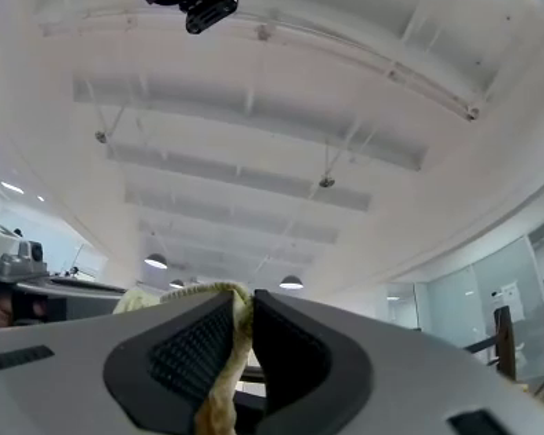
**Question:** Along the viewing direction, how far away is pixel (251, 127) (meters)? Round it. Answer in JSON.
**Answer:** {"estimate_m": 2.6}

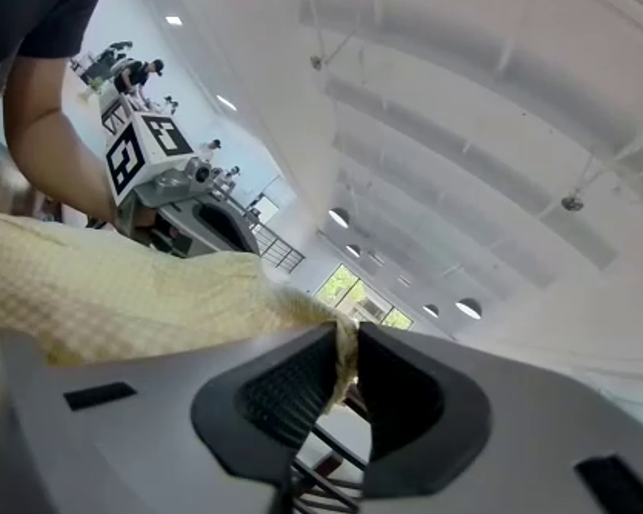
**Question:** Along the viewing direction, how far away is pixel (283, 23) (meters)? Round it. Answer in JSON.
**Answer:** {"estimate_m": 2.1}

